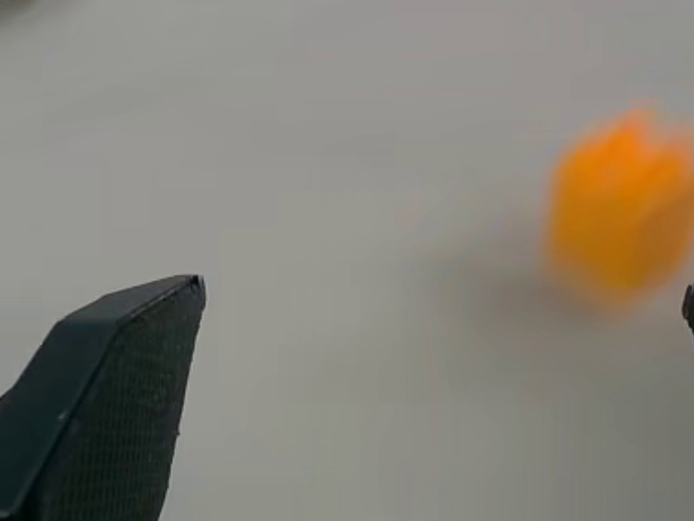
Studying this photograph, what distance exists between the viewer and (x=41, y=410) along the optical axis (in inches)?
2.60

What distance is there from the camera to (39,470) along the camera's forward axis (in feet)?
0.201

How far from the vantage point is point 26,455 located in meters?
0.062

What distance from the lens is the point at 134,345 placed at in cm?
7.9

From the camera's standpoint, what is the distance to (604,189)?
19.7 centimetres

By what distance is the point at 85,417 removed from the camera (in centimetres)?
6.6

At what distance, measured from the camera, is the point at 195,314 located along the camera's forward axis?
10.2 cm
